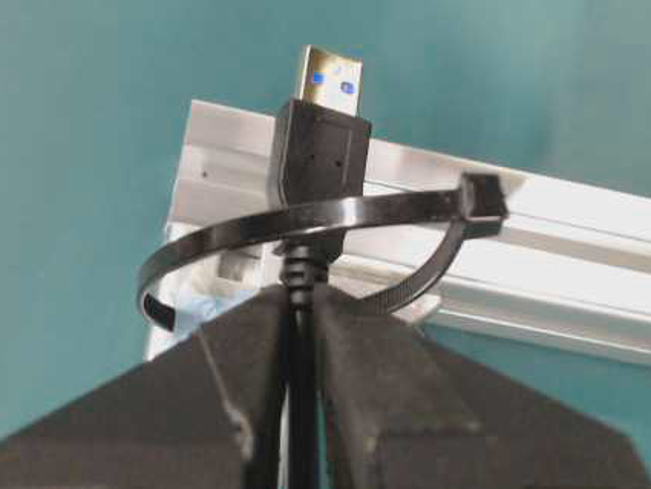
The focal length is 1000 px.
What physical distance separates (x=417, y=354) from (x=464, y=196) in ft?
0.085

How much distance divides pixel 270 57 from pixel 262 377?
0.483ft

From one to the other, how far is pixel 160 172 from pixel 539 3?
0.116 m

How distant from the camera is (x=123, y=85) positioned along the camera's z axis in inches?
9.31

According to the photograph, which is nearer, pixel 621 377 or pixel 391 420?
pixel 391 420

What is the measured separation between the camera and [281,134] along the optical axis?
15.8 centimetres

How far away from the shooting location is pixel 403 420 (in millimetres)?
100

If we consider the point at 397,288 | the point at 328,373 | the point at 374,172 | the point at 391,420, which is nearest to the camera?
the point at 391,420

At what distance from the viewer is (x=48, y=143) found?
227 millimetres

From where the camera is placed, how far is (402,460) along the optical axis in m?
0.092

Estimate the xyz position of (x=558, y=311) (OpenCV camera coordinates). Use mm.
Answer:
(49, 14, 213)

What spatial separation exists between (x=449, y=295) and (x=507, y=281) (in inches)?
0.49

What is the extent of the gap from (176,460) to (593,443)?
3.9 cm

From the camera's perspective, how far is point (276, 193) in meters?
0.154

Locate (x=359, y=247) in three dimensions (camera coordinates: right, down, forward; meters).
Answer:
(0.007, 0.001, 0.203)

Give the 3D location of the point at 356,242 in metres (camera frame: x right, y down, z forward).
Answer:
(0.006, 0.000, 0.203)

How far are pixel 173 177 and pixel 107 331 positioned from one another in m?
0.040

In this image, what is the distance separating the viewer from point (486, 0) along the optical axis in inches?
10.64

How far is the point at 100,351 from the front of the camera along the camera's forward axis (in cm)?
21.2

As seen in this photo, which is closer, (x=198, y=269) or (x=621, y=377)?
(x=198, y=269)

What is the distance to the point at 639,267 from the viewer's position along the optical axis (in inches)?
8.65

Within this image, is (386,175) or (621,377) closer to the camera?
(386,175)

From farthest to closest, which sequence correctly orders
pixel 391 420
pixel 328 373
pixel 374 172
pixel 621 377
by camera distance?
pixel 621 377, pixel 374 172, pixel 328 373, pixel 391 420
